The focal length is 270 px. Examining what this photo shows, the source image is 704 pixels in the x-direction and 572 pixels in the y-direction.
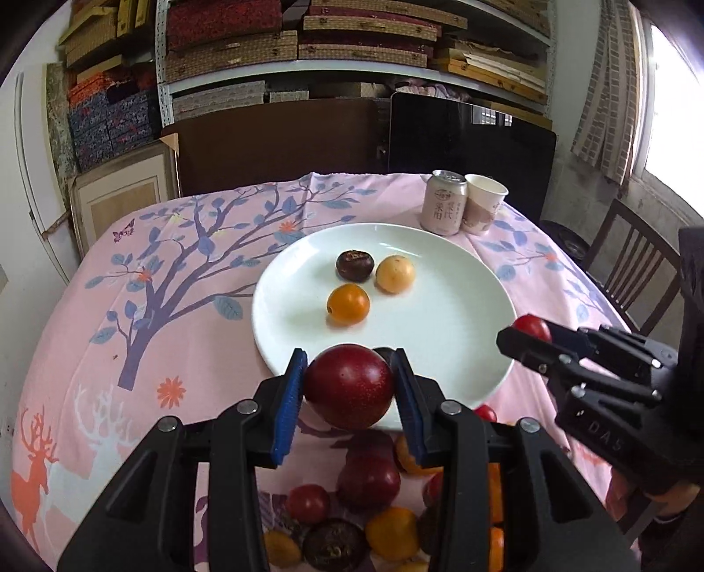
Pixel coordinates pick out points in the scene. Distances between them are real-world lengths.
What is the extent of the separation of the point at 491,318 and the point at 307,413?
20.1 centimetres

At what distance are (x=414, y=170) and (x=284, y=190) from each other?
0.762 metres

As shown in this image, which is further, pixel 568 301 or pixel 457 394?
pixel 568 301

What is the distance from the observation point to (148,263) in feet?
1.073

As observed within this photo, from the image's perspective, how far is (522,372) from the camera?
0.732 feet

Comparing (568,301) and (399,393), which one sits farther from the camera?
(568,301)

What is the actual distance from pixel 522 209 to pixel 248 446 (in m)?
1.582

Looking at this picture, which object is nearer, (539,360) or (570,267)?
(539,360)

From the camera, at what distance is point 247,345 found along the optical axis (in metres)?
0.240

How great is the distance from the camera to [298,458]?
0.169 metres

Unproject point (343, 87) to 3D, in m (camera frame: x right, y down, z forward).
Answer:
(-0.018, -0.866, 0.924)

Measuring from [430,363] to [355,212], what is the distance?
286 mm

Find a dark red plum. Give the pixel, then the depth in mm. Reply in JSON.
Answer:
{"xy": [348, 385], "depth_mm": 98}

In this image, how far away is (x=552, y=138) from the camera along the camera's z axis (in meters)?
0.961

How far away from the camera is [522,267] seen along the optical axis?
338mm

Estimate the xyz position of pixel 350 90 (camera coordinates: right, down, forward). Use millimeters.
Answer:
(9, -847, 922)

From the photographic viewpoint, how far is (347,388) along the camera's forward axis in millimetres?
97

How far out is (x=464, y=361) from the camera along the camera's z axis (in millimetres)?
230
